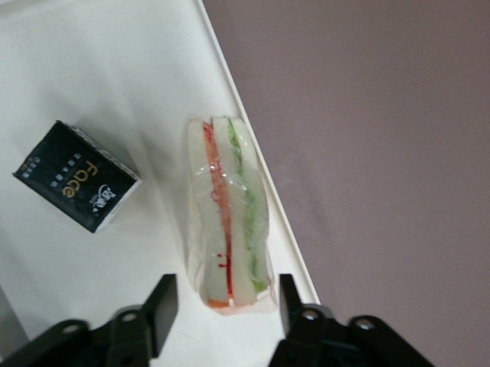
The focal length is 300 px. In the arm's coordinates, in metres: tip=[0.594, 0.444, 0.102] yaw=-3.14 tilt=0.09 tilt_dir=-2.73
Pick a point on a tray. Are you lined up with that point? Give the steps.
Tray: pixel (125, 70)
Where the gripper would land: (229, 283)
Offset right in the image ≈ -0.082 m
Offset up in the image ≈ 0.141 m
Image right, in the arm's axes = (cos(yaw), sin(yaw)) = (cos(-3.14), sin(-3.14)) = (-1.000, -0.002)
Image up, in the arm's axes = (-sin(yaw), cos(yaw)) = (0.002, -1.000)
Move = offset right · image right + offset up · image up = -0.082 · (-1.000, -0.002) + 0.141 · (0.002, -1.000) = (0.082, -0.141) m
Target = tip + move = (0.594, 0.444) + (0.082, -0.141) = (0.676, 0.303) m
Distance to move = √(0.082² + (-0.141)²) = 0.163 m
Lined up (within 0.02 m)? 0.163 ≥ 0.02, so no
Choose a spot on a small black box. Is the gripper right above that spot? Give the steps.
Small black box: pixel (69, 168)
Where the gripper would land: (229, 283)
Offset right in the image ≈ -0.117 m
Offset up in the image ≈ 0.061 m
Image right, in the arm's axes = (cos(yaw), sin(yaw)) = (cos(-3.14), sin(-3.14)) = (-1.000, -0.002)
Image up, in the arm's axes = (-sin(yaw), cos(yaw)) = (0.002, -1.000)
Move = offset right · image right + offset up · image up = -0.117 · (-1.000, -0.002) + 0.061 · (0.002, -1.000) = (0.117, -0.061) m
Target = tip + move = (0.594, 0.444) + (0.117, -0.061) = (0.711, 0.383) m
Distance to move = √(0.117² + (-0.061)²) = 0.132 m
Lined up (within 0.02 m)? 0.132 ≥ 0.02, so no
